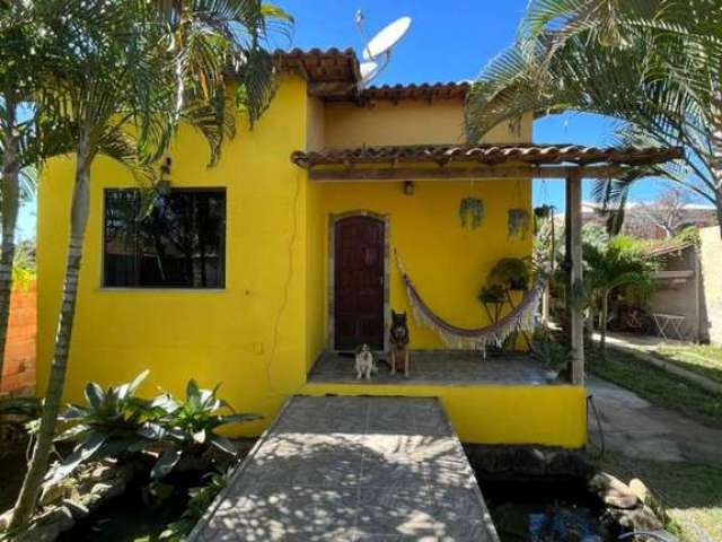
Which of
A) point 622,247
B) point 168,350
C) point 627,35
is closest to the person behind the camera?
point 627,35

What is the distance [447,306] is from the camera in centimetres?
773

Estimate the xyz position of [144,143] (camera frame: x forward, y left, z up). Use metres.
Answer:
(3.28, 1.53, 0.90)

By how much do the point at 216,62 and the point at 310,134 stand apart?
2.48m

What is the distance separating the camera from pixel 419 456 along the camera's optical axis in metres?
4.18

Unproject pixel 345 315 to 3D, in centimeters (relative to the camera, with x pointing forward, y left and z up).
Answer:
(777, 26, -75)

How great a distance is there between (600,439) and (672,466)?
85 cm

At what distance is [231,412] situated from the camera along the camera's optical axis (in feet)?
19.3

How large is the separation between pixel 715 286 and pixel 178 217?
13.5m

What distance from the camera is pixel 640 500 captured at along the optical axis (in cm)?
415

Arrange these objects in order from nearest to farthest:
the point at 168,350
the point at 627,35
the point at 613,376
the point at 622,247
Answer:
the point at 627,35 < the point at 168,350 < the point at 613,376 < the point at 622,247

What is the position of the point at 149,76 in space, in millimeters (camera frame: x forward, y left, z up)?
(3229, 1475, 1357)

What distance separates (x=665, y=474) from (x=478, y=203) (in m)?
3.69

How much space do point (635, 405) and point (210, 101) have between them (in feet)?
24.9

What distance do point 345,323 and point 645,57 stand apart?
538 centimetres

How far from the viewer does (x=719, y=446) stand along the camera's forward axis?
5.74m

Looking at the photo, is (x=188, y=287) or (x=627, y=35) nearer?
(x=627, y=35)

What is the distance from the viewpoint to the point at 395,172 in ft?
18.8

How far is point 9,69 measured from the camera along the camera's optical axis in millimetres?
3459

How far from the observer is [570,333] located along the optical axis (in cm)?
580

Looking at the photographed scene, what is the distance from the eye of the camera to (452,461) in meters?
4.07

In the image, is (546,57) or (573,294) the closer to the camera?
(546,57)

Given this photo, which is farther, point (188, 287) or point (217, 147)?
point (188, 287)
